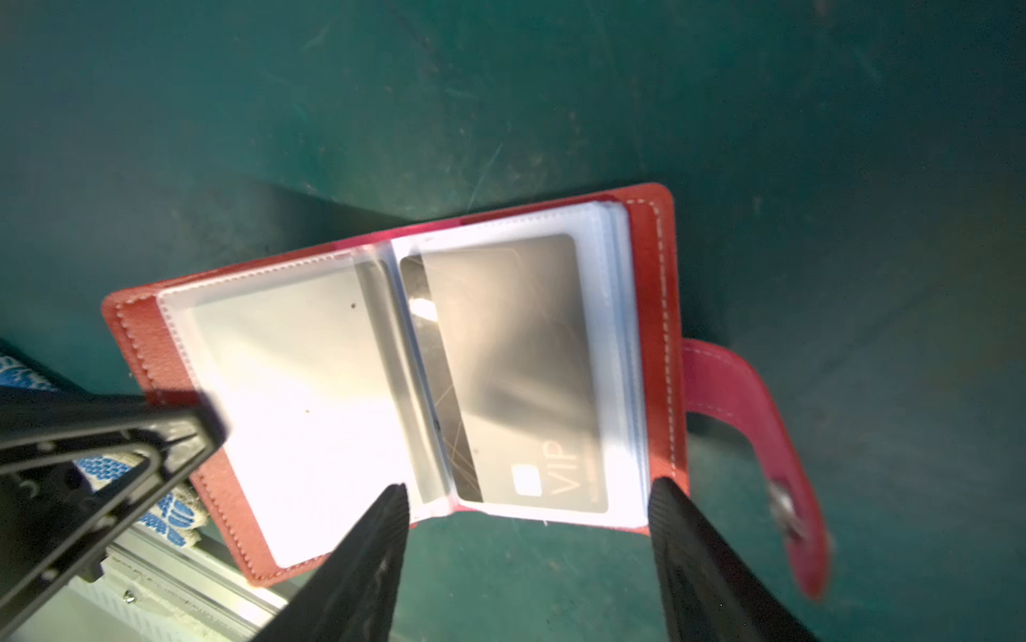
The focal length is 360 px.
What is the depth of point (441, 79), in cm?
9.9
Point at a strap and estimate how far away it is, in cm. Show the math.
Location: (739, 400)
Edges: (688, 339), (830, 560)
Apparent span = sqrt((830 - 688)^2 + (560 - 339)^2) = 263 px
True span: about 7.6 cm
Distance = focal length * true span / apparent span = 360 * 7.6 / 263 = 10.4 cm
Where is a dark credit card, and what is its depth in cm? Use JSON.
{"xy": [515, 362], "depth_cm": 10.2}
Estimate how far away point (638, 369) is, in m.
0.096
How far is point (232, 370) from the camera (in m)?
0.105
